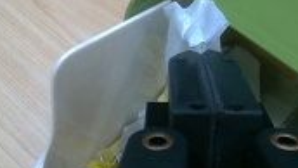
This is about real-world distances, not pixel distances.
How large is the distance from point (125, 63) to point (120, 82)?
0.01m

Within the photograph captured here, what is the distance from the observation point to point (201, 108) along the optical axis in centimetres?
8.2

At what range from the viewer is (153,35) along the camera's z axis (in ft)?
0.55

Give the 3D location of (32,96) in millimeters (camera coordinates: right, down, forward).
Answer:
(-81, 8, 266)

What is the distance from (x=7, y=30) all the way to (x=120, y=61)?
17.8 cm

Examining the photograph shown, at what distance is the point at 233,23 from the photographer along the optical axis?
0.13m

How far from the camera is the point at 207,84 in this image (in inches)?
3.61

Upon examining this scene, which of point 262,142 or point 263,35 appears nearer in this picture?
point 262,142

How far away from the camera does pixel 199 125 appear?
0.262 ft

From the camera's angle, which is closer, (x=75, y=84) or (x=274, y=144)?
(x=274, y=144)

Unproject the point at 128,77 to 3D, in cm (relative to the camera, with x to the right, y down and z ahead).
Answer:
(-0.9, -0.3, 17.4)

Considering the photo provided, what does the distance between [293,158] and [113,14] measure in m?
0.28

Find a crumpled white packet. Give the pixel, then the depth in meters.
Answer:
[194,26], 0.129 meters

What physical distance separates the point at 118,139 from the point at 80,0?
176 mm

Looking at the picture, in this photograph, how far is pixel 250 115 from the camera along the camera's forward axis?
0.08 m

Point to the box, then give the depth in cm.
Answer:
(99, 73), 15.6 cm

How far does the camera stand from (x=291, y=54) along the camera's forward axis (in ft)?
0.44

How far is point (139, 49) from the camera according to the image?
0.17 m
